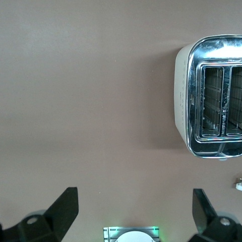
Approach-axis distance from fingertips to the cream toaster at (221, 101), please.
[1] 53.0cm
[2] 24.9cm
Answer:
2
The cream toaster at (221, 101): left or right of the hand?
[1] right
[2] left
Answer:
1
